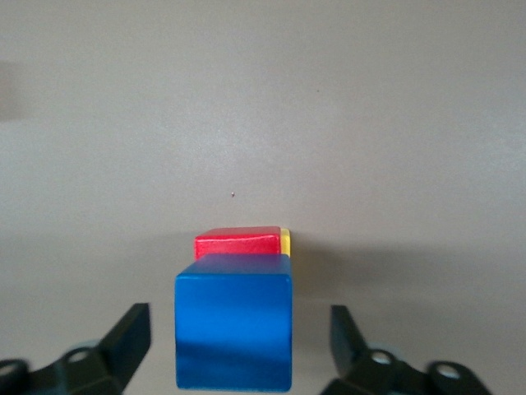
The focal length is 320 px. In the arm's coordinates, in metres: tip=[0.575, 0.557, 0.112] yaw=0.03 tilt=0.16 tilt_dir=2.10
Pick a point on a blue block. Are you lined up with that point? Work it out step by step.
Blue block: pixel (234, 321)
Where the gripper would land: (244, 314)
Offset right in the picture ~ 0.000 m
Offset up in the picture ~ 0.007 m (measured in the arm's xy plane; from this camera angle, the point appears below the landing spot)
Picture right, in the arm's axes = (cos(yaw), sin(yaw)) = (cos(0.03), sin(0.03)) = (1.000, 0.030)
Picture up, in the arm's axes = (-sin(yaw), cos(yaw)) = (-0.030, 1.000)
Move = offset right * picture right + offset up * picture up = 0.000 * (1.000, 0.030) + 0.007 * (-0.030, 1.000) = (0.000, 0.007) m
New position = tip + move = (0.575, 0.557) + (0.000, 0.007) = (0.575, 0.564) m
Distance to move = sqrt(0.000**2 + 0.007**2) = 0.007 m
Lined up (within 0.02 m)? 0.007 < 0.02, so yes
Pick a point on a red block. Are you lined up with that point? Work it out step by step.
Red block: pixel (236, 243)
Where the gripper would land: (244, 314)
Offset right in the picture ~ -0.007 m
Offset up in the picture ~ 0.034 m
Picture right, in the arm's axes = (cos(yaw), sin(yaw)) = (cos(0.03), sin(0.03)) = (1.000, 0.030)
Picture up, in the arm's axes = (-sin(yaw), cos(yaw)) = (-0.030, 1.000)
Move = offset right * picture right + offset up * picture up = -0.007 * (1.000, 0.030) + 0.034 * (-0.030, 1.000) = (-0.008, 0.034) m
New position = tip + move = (0.575, 0.557) + (-0.008, 0.034) = (0.567, 0.591) m
Distance to move = sqrt((-0.008)**2 + 0.034**2) = 0.035 m
Lined up (within 0.02 m)? 0.035 >= 0.02, so no
